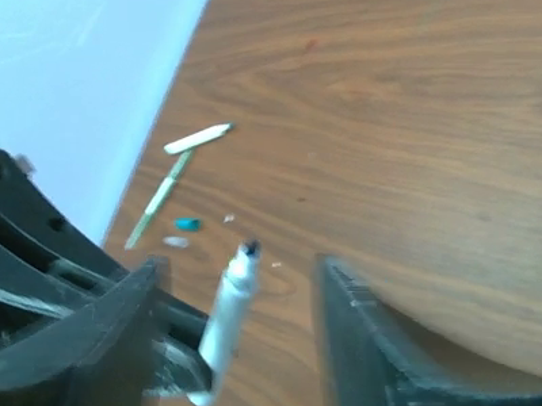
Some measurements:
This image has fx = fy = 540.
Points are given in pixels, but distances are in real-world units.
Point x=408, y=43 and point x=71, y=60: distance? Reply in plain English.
Best guess: 412 mm.

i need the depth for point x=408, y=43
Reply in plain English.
Roughly 452 mm from the viewpoint.

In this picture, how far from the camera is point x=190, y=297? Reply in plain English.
Looks like 532 mm.

